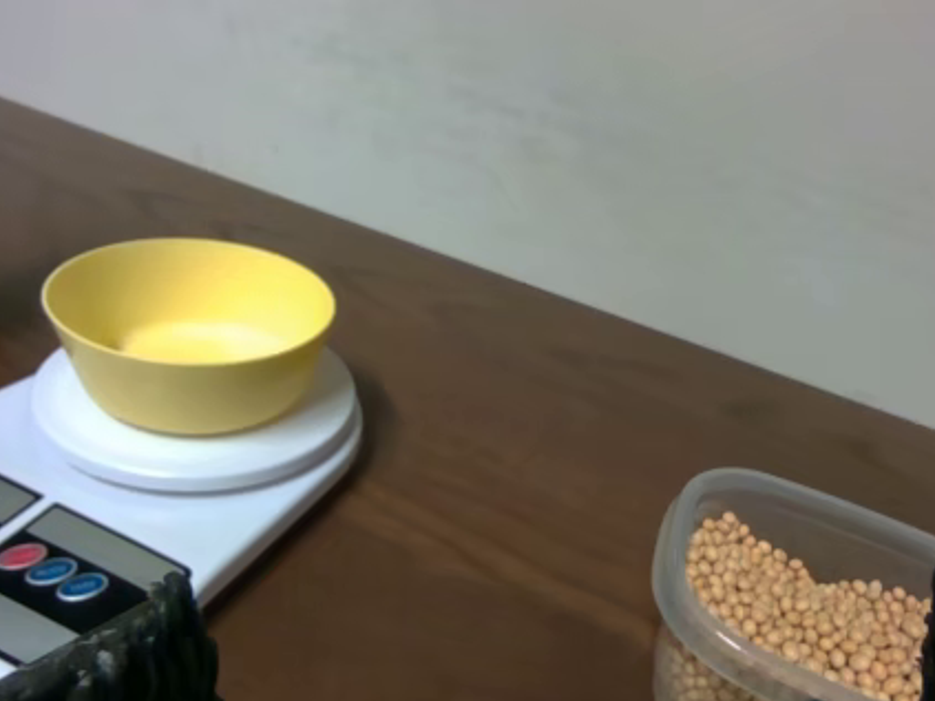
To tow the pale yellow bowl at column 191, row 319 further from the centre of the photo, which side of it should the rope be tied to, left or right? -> Left
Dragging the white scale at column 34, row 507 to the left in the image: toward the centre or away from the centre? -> Away from the centre
